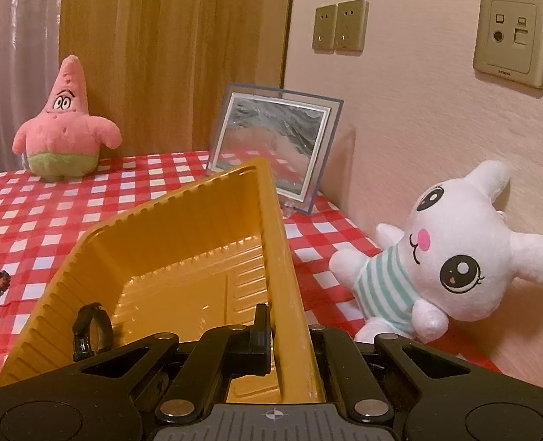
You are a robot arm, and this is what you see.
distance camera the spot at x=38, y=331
About 16.9 centimetres from the camera.

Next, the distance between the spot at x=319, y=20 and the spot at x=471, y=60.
35.2 centimetres

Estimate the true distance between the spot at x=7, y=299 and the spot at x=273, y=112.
44.2 centimetres or so.

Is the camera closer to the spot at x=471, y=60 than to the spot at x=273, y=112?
Yes

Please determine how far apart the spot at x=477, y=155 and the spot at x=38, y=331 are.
About 38.7 centimetres.

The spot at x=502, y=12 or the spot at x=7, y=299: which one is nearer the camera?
The spot at x=502, y=12 is in front.

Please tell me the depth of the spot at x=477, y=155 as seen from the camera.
The camera is 26.6 centimetres from the spot at x=477, y=155.

